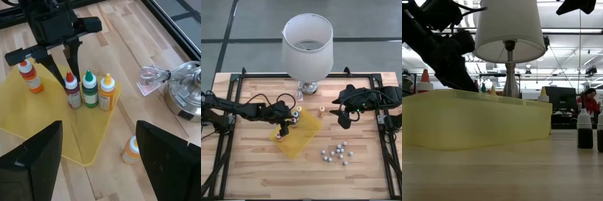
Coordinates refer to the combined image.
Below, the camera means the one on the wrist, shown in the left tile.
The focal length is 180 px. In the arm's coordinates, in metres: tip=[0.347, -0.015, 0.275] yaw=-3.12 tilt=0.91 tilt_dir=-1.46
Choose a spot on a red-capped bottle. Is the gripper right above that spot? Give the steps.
Red-capped bottle: pixel (71, 89)
Spot straight below the gripper: (108, 184)
Error right in the image: about -0.063 m
Error up in the image: about 0.164 m
Image right, in the arm's axes = (cos(yaw), sin(yaw)) = (cos(-3.12), sin(-3.12)) = (-1.000, -0.022)
Image up, in the arm's axes = (-sin(yaw), cos(yaw)) = (0.022, -1.000)
Move = error right * image right + error up * image up = -0.063 * (-1.000, -0.022) + 0.164 * (0.022, -1.000) = (0.067, -0.163) m
Goal = tip + move = (0.347, -0.015) + (0.067, -0.163) = (0.414, -0.178) m
Distance to move = sqrt(0.067^2 + (-0.163)^2) = 0.176 m
Lined up (within 0.02 m)? 0.176 >= 0.02, so no
